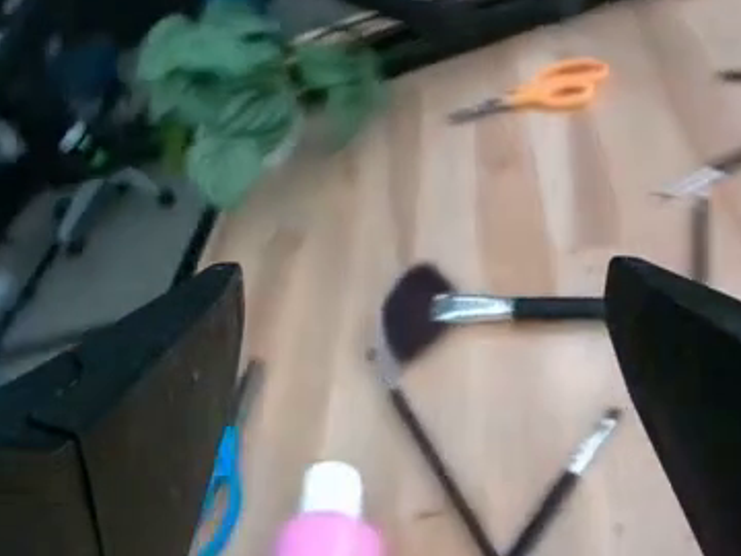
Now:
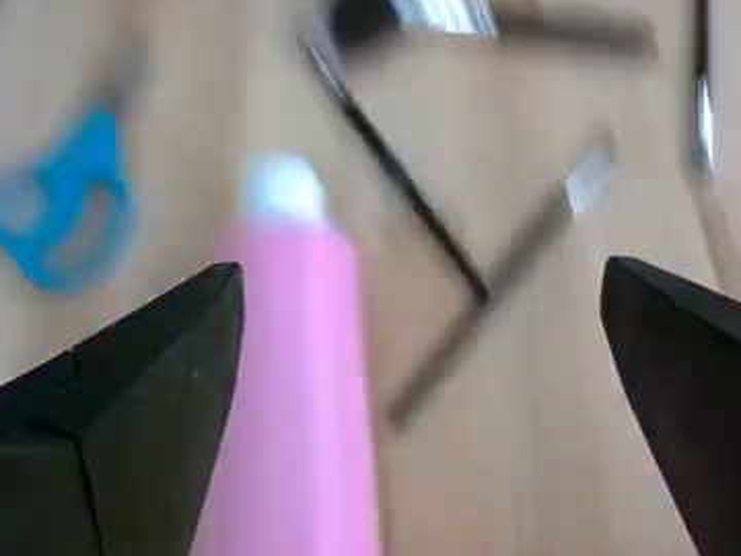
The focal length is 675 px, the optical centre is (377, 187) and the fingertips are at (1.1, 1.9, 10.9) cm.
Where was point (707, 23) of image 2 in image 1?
[704, 277]
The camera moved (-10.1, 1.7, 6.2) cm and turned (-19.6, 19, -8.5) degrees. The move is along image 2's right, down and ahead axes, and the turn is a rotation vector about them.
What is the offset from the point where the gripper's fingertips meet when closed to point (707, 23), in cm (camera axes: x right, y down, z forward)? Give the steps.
In image 1: (704, 277)
Lens distortion: small
Without the rotation = (704, 277) rotated by (19.6, -19, 8.5) degrees = (459, 72)
Parallax in x = 459 - 707 = -248 px
Pixels from centre = 459 - 377 = 82 px
Depth = (focal length × move right - pixels from centre × move ahead) / parallax = (675 × (-10.1) - 82 × 6.2) / (-248) = (-6817.5 - 508.4) / (-248) = -7325.9 / (-248) = 29.5 cm
Right of the camera ≈ 14.6 cm
Down from the camera ≈ -7.3 cm
Offset = (right, down, depth) - fingertips = (14.6, -7.3, 29.5) - (1.1, 1.9, 10.9) = (13.5, -9.2, 18.6) cm
Is that point where the fingertips would close? no
